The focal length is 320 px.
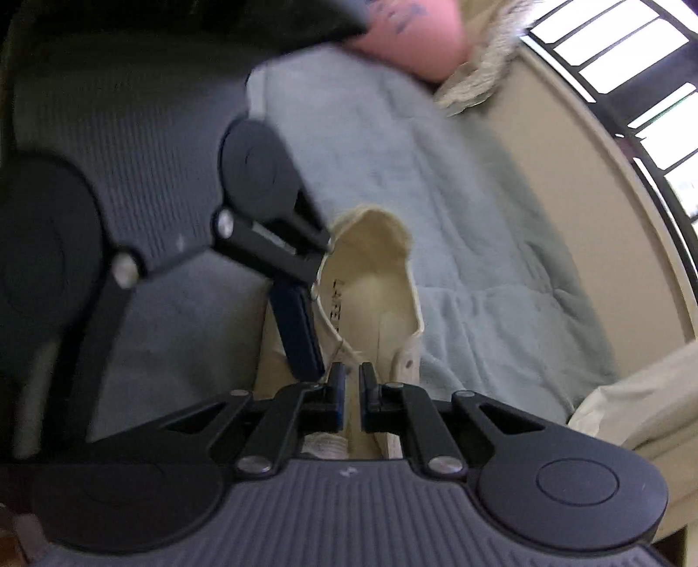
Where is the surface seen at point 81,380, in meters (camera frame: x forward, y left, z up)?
(0.063, 0.073, -0.023)

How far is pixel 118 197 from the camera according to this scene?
74mm

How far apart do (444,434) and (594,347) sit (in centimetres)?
67.8

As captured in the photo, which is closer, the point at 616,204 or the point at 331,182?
the point at 331,182

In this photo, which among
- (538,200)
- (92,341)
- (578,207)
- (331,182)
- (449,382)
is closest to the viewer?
(92,341)

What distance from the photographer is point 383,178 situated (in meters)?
0.419

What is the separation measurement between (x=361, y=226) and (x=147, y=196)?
0.149m

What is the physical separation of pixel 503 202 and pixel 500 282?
1.044 feet

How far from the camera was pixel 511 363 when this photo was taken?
1.282 feet

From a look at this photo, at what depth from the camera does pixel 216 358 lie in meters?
0.197

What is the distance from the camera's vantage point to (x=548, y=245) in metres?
0.629

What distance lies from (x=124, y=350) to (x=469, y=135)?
87.8cm

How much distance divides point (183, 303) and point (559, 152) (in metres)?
0.844

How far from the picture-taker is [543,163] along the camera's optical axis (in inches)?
26.01

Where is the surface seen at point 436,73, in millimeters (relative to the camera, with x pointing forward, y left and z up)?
(716, -243, 606)

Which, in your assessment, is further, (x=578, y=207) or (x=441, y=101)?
(x=441, y=101)

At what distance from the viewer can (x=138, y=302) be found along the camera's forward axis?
17.7cm

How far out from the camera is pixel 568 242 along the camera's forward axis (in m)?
0.622

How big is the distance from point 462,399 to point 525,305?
471 millimetres

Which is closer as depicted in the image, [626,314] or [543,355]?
[543,355]

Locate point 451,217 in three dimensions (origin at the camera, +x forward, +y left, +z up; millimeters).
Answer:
(487, -164, 122)

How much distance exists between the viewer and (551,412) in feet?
1.301

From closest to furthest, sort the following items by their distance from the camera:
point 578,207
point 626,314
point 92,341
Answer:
point 92,341 → point 626,314 → point 578,207
